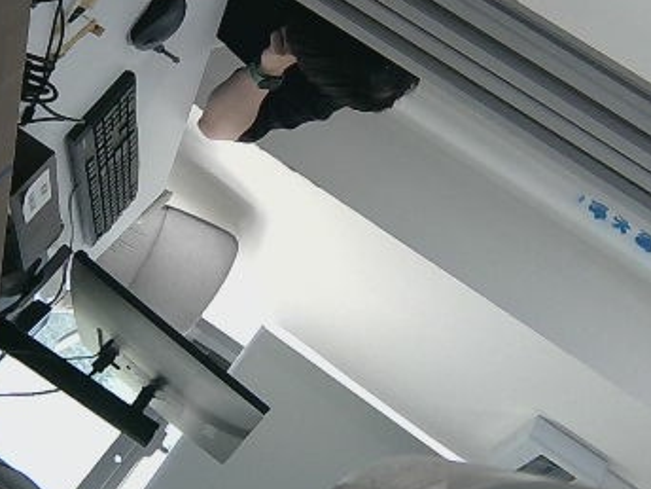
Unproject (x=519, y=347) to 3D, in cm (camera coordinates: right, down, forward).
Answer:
(53.4, 28.4, 251.3)

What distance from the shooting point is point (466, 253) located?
2.49 m

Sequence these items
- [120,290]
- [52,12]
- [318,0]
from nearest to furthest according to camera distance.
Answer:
1. [318,0]
2. [52,12]
3. [120,290]

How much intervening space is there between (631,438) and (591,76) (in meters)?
2.26

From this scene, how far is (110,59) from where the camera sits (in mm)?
1182

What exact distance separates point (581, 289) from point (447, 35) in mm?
2143

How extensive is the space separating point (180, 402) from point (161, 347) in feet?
0.57

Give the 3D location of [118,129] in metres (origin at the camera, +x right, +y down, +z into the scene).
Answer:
(-0.317, -0.176, 1.322)

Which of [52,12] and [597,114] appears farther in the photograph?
[52,12]

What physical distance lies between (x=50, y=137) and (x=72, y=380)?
0.37 m

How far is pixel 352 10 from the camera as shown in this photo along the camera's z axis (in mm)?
524

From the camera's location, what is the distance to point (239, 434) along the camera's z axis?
1.23m

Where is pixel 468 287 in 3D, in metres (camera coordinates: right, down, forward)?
(0.385, 0.115, 2.446)

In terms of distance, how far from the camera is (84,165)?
128.4cm

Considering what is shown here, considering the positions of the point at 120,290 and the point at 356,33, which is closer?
the point at 356,33

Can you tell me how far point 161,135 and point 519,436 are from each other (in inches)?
63.18

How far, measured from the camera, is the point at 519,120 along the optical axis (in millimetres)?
521

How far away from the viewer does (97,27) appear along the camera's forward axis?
41.84 inches

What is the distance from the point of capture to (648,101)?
0.49 metres

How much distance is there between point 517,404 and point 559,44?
7.617ft

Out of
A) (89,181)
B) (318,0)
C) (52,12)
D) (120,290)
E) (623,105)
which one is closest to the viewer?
(623,105)

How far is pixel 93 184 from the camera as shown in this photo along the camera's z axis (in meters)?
1.37

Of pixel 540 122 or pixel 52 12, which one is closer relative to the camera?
pixel 540 122
